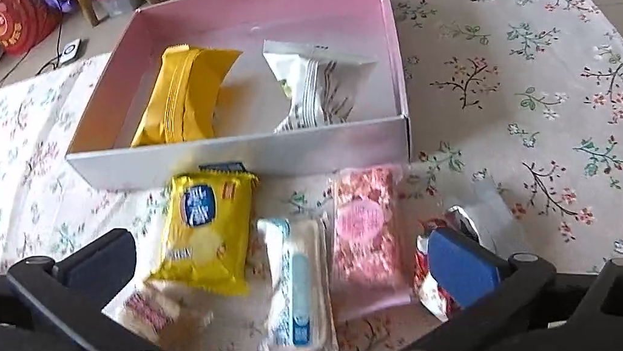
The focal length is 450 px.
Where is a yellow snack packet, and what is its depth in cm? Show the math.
Location: (179, 112)
Endpoints: (153, 88), (214, 108)
Size in the image = sqrt((214 - 153)**2 + (108 - 88)**2) = 64 px
Physical size ~ 4.9 cm
Depth = focal length * physical size / size in the image = 450 * 4.9 / 64 = 34.5 cm
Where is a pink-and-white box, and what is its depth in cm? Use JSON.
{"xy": [340, 8], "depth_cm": 41.1}
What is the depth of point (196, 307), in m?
0.238
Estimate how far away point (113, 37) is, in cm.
118.0
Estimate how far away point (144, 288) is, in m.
0.251
